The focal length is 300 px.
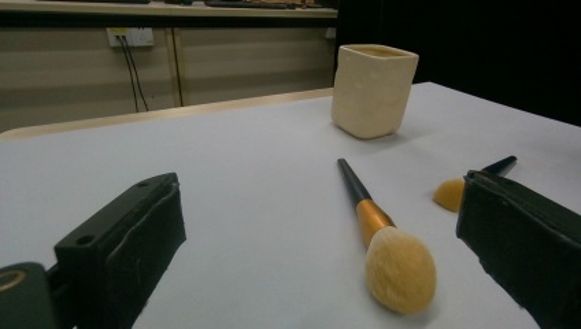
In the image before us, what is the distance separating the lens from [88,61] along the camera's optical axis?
3.906 feet

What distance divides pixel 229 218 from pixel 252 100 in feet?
1.171

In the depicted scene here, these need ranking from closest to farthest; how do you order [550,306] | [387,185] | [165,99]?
[550,306], [387,185], [165,99]

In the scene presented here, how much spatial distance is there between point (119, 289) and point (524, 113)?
679 millimetres

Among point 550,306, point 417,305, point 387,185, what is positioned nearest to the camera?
point 550,306

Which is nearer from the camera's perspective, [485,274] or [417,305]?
[417,305]

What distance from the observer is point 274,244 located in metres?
0.229

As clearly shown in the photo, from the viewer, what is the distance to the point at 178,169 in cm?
31.1

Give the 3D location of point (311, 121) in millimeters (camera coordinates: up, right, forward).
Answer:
(65, 31, 445)

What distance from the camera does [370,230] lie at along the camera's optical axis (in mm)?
222

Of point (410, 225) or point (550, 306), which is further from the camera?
point (410, 225)

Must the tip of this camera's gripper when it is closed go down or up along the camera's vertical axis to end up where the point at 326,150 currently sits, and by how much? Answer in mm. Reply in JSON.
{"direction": "up", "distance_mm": 26}

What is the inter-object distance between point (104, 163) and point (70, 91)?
3.854 feet

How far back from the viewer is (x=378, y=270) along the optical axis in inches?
7.06

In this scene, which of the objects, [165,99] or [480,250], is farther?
[165,99]

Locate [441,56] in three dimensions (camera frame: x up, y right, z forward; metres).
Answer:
(0.363, 0.507, 0.993)

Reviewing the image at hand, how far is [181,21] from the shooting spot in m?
0.993

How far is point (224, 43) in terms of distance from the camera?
4.809 ft

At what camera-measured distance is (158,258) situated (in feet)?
0.247

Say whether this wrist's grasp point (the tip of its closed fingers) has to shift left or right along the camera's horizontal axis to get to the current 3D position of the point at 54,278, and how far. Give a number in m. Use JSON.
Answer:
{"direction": "left", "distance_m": 0.055}

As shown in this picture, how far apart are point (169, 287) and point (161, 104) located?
1414 millimetres

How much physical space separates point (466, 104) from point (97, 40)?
132.4cm

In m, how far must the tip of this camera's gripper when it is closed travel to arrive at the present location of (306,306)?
0.109

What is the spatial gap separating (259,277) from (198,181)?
0.132m

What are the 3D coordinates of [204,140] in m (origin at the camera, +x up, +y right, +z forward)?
(0.031, -0.107, 0.371)

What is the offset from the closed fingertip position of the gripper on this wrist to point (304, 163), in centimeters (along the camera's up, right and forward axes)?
(0.9, 0.6, 22.5)

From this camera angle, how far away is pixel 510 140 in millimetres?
430
